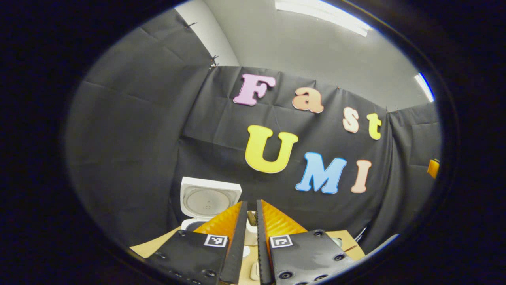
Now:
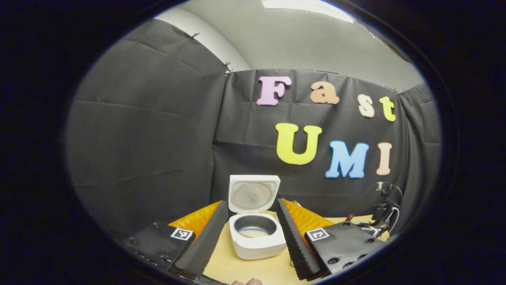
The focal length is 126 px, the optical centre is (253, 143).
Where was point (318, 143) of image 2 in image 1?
[292, 152]
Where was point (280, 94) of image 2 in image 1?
[261, 95]
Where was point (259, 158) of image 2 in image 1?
[225, 160]
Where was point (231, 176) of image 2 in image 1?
[184, 179]
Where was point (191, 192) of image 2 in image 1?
[151, 187]
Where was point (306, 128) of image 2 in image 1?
[281, 134]
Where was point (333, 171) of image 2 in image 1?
[304, 184]
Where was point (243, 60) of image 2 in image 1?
[234, 57]
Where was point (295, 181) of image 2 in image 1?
[262, 190]
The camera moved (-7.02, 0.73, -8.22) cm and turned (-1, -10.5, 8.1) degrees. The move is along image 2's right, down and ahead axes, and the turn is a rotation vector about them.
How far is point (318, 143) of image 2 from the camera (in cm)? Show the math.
Match in image 1: (292, 152)
Lens distortion: too large to triangulate
Estimated depth ≈ 90.5 cm
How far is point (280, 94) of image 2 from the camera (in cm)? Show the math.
Match in image 1: (261, 95)
Lens distortion: too large to triangulate
Estimated depth ≈ 104.1 cm
